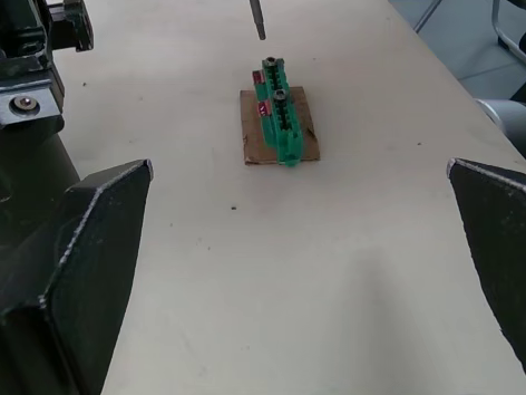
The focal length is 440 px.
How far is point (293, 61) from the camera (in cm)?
20.0
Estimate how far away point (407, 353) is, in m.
0.113
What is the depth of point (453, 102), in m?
0.179
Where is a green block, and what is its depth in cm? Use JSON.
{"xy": [281, 129], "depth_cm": 15.5}
